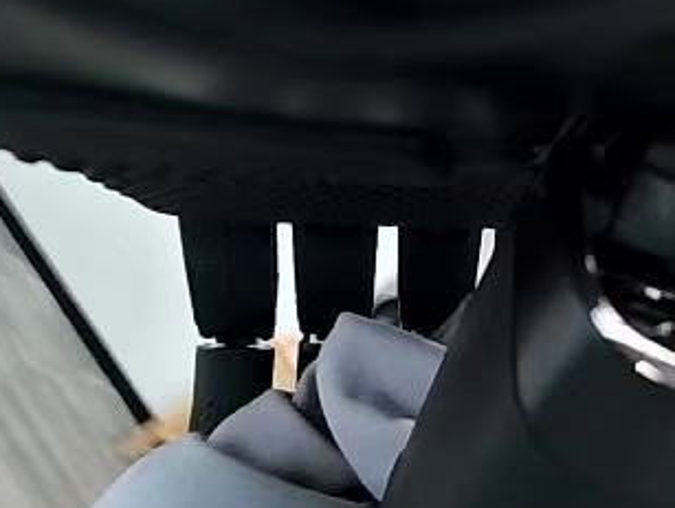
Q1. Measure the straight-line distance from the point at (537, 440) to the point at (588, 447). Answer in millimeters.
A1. 5 millimeters

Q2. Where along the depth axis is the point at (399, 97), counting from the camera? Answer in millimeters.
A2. 64 millimeters

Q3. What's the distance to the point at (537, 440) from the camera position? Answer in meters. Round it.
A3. 0.06 meters

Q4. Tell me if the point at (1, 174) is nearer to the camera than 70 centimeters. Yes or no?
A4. no

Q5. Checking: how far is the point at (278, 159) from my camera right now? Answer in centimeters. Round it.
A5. 8 centimeters

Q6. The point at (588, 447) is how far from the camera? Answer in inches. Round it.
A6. 2 inches

